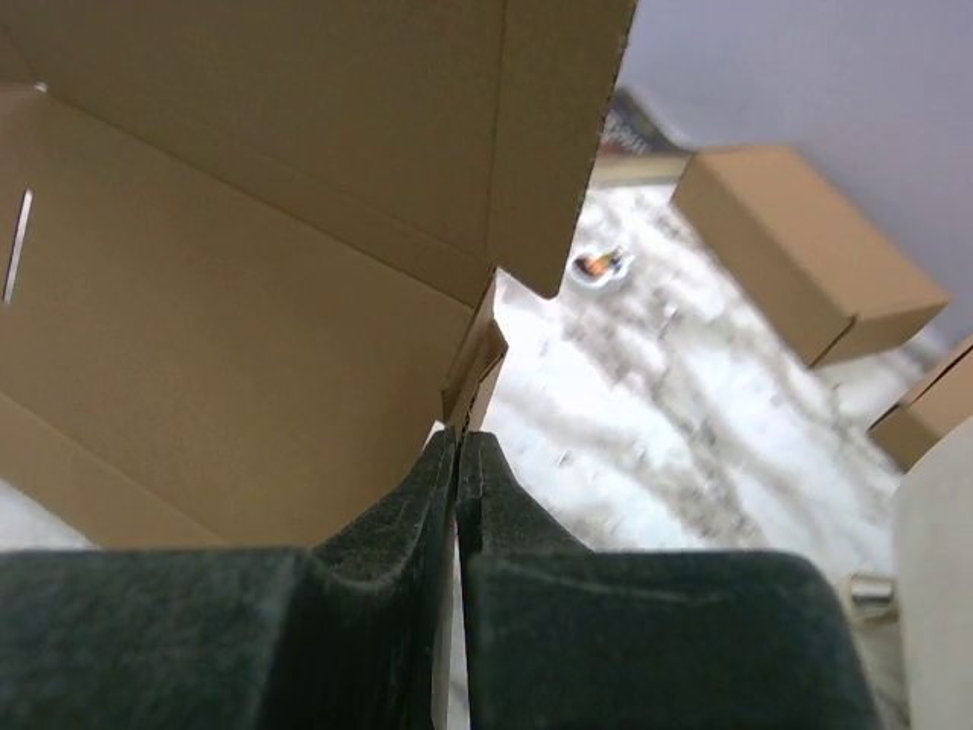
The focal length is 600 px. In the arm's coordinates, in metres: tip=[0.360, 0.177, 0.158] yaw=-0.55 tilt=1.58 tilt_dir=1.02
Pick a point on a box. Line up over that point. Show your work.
Box: at (839, 292)
Going straight down, the gripper lands at: (409, 622)
Offset right in the image ~ 0.252 m
Offset up in the image ~ 0.191 m
Image right, in the arm's axes = (cos(yaw), sin(yaw)) = (cos(-0.55), sin(-0.55)) = (0.853, -0.523)
Image up, in the arm's axes = (-sin(yaw), cos(yaw)) = (0.523, 0.853)
Move = offset right * image right + offset up * image up = 0.252 * (0.853, -0.523) + 0.191 * (0.523, 0.853) = (0.315, 0.031) m
Target = tip + move = (0.360, 0.177) + (0.315, 0.031) = (0.675, 0.208) m
Length of the move = sqrt(0.315**2 + 0.031**2) = 0.317 m
Already lined up (within 0.02 m)? 0.317 >= 0.02, so no
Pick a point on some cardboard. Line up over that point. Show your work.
Cardboard: at (937, 403)
Going straight down, the gripper lands at: (409, 622)
Offset right in the image ~ 0.304 m
Offset up in the image ~ 0.124 m
Image right, in the arm's axes = (cos(yaw), sin(yaw)) = (cos(-0.55), sin(-0.55)) = (0.853, -0.523)
Image up, in the arm's axes = (-sin(yaw), cos(yaw)) = (0.523, 0.853)
Move = offset right * image right + offset up * image up = 0.304 * (0.853, -0.523) + 0.124 * (0.523, 0.853) = (0.324, -0.053) m
Target = tip + move = (0.360, 0.177) + (0.324, -0.053) = (0.684, 0.124) m
Length of the move = sqrt(0.324**2 + (-0.053)**2) = 0.328 m
Already lined up (within 0.02 m)? 0.328 >= 0.02, so no
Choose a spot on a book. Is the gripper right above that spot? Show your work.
Book: at (636, 152)
Going straight down, the gripper lands at: (409, 622)
Offset right in the image ~ 0.163 m
Offset up in the image ~ 0.378 m
Image right, in the arm's axes = (cos(yaw), sin(yaw)) = (cos(-0.55), sin(-0.55)) = (0.853, -0.523)
Image up, in the arm's axes = (-sin(yaw), cos(yaw)) = (0.523, 0.853)
Move = offset right * image right + offset up * image up = 0.163 * (0.853, -0.523) + 0.378 * (0.523, 0.853) = (0.337, 0.237) m
Target = tip + move = (0.360, 0.177) + (0.337, 0.237) = (0.697, 0.414) m
Length of the move = sqrt(0.337**2 + 0.237**2) = 0.412 m
Lined up (within 0.02 m)? 0.412 >= 0.02, so no
